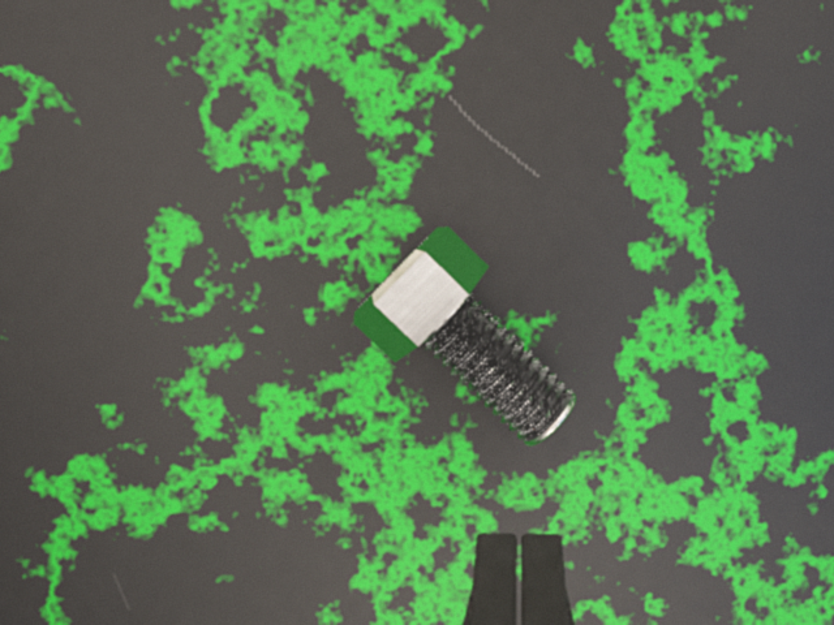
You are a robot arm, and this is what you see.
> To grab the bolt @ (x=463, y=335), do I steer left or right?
The bolt @ (x=463, y=335)? left.
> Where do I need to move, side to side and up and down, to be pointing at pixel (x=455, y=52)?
Correction is 1.9 cm to the left and 8.1 cm up.
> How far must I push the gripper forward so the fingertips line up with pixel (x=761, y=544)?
It's 9.9 cm.
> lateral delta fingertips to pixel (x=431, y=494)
For pixel (x=431, y=494): 2.5 cm to the left.
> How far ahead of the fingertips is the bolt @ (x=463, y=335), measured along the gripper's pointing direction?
That'd be 8.3 cm.
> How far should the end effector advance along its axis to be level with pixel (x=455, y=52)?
Pixel (x=455, y=52): 12.2 cm.
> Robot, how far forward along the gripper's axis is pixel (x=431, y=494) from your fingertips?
I'd say 9.2 cm.
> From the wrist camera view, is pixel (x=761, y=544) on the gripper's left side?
No.
